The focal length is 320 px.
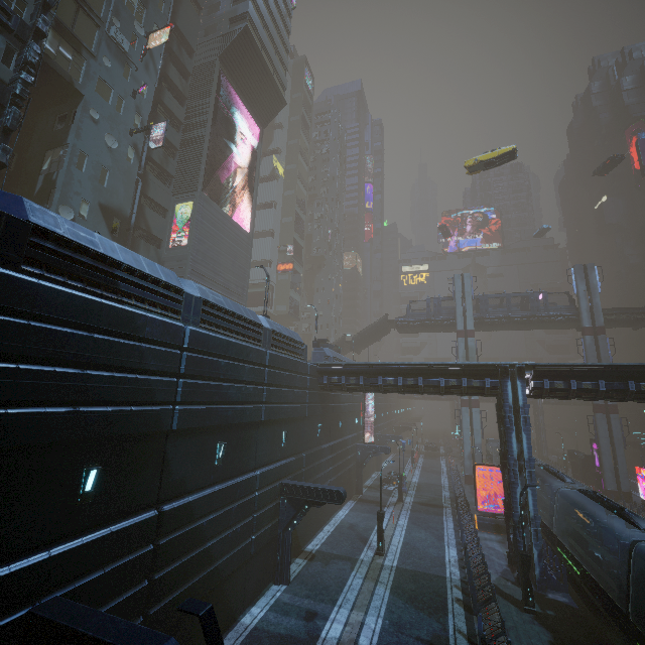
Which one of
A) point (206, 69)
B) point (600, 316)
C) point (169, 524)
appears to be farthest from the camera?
point (600, 316)

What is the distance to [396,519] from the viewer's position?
87.7ft

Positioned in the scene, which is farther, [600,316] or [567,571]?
[600,316]

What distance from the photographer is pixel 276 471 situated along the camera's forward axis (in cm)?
1753

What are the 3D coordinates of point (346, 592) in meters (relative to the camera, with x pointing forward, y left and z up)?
(16.44, -1.21, -13.74)

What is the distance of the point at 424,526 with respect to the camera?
25.5 m

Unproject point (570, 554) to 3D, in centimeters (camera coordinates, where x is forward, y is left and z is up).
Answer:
(1712, -1319, -1234)

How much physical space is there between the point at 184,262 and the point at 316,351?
13.8 meters

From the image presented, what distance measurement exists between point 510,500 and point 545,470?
24.0ft

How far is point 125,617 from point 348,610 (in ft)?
34.4

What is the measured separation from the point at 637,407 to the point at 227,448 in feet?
226

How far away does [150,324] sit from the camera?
1012 cm

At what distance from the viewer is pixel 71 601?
718cm

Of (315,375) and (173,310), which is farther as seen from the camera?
(315,375)

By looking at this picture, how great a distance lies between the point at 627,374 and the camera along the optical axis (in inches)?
703

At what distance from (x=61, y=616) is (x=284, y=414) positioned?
40.9ft

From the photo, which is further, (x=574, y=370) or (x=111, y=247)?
(x=574, y=370)

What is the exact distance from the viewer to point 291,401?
19672mm

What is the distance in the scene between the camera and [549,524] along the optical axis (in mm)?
21859

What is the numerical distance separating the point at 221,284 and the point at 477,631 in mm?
29560

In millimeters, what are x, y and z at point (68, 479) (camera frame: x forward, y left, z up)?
(7902, 6235, -3840)

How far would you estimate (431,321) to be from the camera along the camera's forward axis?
46156 millimetres

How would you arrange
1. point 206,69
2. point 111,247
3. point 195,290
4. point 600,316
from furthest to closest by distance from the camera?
point 600,316 > point 206,69 > point 195,290 > point 111,247
